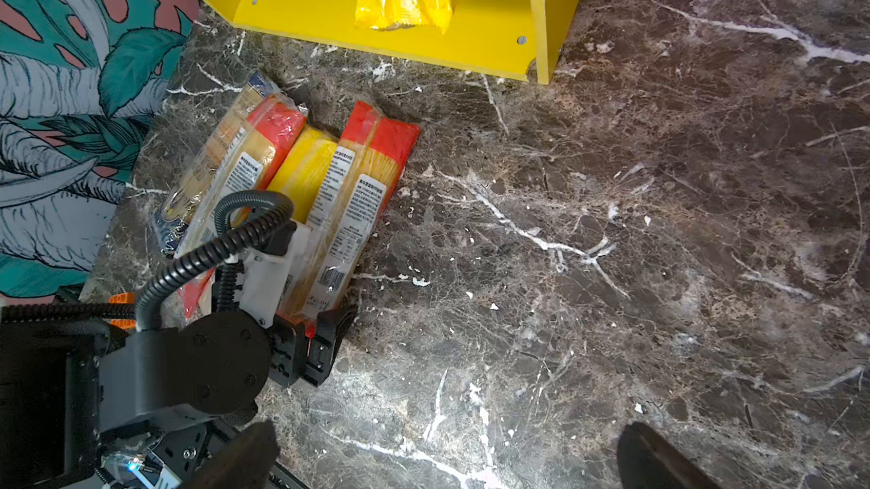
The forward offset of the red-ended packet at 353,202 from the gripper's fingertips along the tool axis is 12.3 in.
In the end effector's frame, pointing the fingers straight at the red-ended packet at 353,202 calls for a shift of 4.2 in to the left and 2.0 in down.
